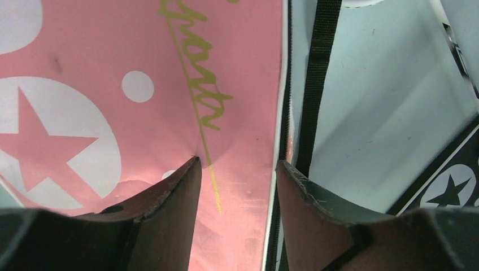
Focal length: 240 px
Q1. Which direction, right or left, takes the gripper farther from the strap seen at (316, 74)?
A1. left

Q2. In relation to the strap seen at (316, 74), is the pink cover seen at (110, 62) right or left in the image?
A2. left

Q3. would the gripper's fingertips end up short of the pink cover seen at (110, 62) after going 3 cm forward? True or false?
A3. True.

